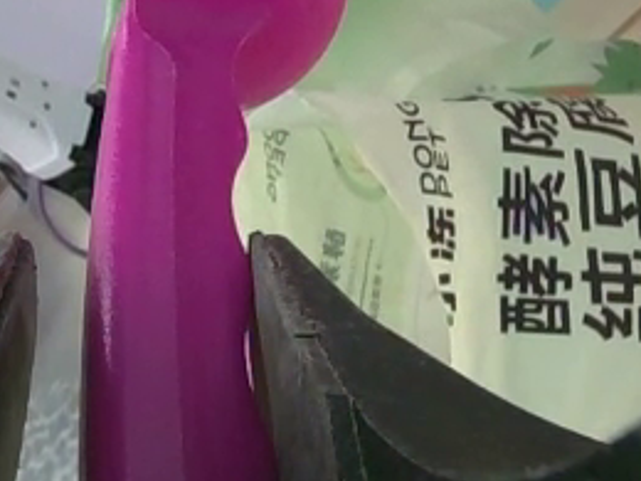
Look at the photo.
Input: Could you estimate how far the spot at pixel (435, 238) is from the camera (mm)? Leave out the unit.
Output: 286
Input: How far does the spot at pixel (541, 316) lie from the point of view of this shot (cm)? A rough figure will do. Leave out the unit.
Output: 31
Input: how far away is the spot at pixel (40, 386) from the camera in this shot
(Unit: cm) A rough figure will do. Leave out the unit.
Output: 90
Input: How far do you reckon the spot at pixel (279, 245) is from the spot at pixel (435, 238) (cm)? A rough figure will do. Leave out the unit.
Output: 16
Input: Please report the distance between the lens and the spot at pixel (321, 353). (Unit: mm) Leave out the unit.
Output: 98
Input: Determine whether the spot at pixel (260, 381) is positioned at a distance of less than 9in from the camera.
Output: Yes.
